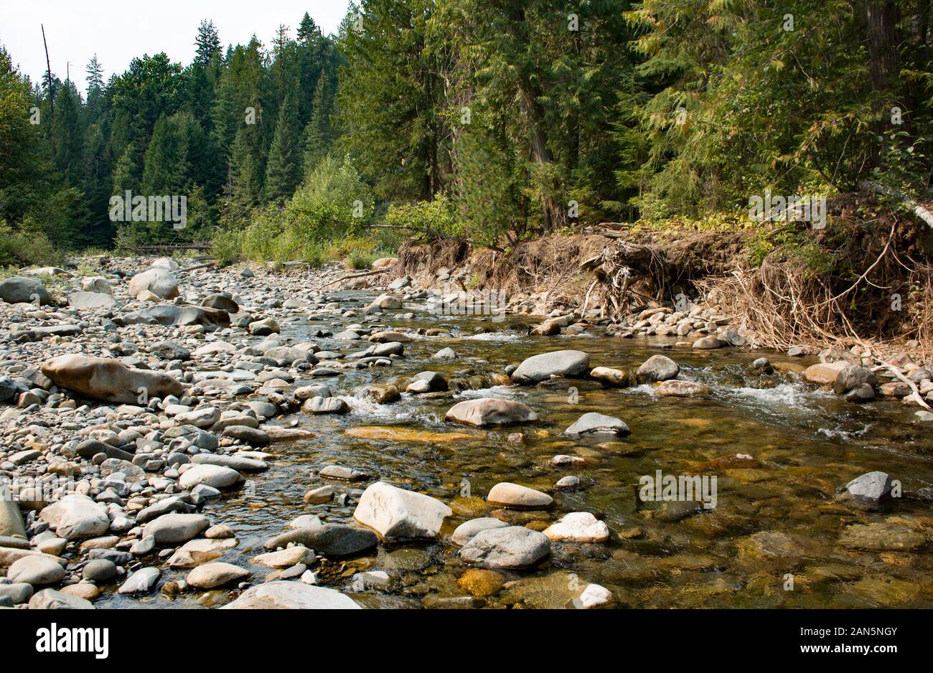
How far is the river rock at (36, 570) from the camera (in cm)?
310.0
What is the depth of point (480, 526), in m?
3.82
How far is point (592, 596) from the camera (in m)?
3.11
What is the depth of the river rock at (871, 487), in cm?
438.7
